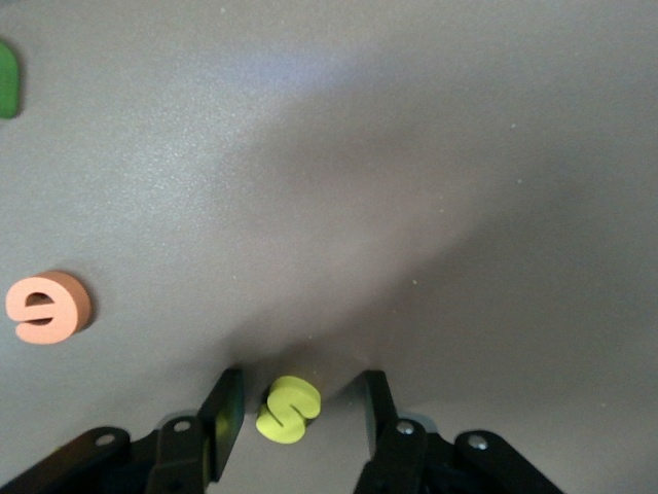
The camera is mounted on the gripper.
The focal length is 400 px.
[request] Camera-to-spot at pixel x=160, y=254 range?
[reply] About 14.4 centimeters.
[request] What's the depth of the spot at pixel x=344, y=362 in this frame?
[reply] 15.3 centimeters from the camera.
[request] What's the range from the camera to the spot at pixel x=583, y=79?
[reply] Roughly 12.8 centimeters from the viewpoint.
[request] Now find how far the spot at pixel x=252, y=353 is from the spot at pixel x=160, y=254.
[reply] My estimate is 5.0 centimeters.
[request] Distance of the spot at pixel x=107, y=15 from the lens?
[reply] The spot at pixel x=107, y=15 sits about 12.6 centimeters away.
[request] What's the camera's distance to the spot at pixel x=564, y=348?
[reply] Close to 15.0 centimeters.
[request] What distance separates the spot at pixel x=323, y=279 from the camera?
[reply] The camera is 14.5 centimeters from the spot at pixel x=323, y=279.
